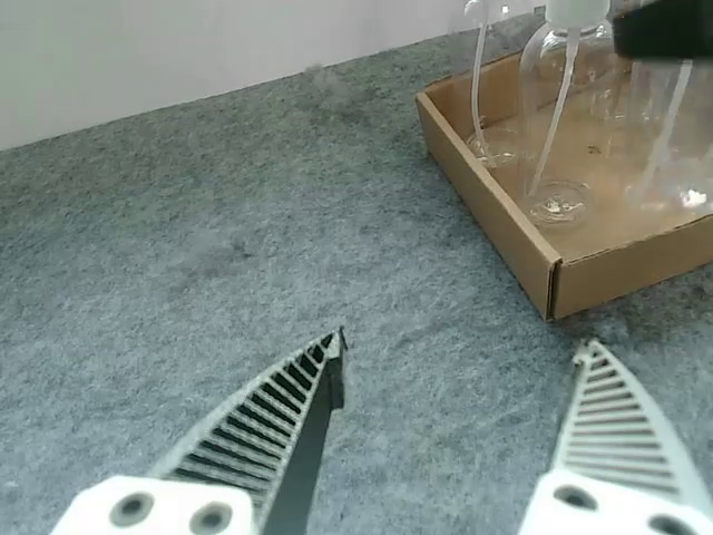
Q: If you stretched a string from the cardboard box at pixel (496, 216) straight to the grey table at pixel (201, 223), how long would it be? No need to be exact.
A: Roughly 0.19 meters in a straight line.
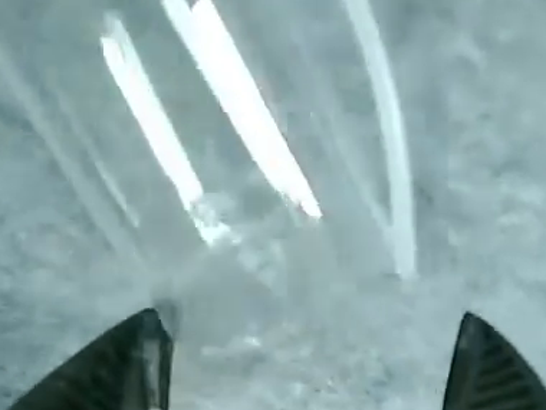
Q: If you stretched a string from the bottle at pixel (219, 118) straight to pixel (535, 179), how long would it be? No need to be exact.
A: Roughly 0.06 meters in a straight line.
